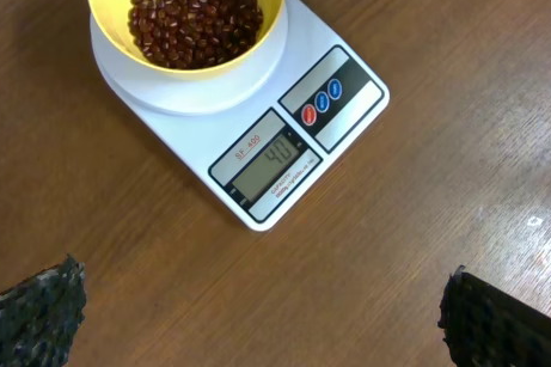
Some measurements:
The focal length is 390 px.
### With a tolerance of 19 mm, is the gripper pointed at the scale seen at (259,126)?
no

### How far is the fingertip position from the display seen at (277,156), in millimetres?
about 195 mm

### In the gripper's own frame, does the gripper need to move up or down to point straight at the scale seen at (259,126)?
down

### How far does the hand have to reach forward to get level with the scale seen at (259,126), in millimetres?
about 196 mm

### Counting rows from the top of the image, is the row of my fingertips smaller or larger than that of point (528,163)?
larger

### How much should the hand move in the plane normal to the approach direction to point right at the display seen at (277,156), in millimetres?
6 mm to the right, 57 mm down

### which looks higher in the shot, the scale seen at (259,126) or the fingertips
the scale seen at (259,126)

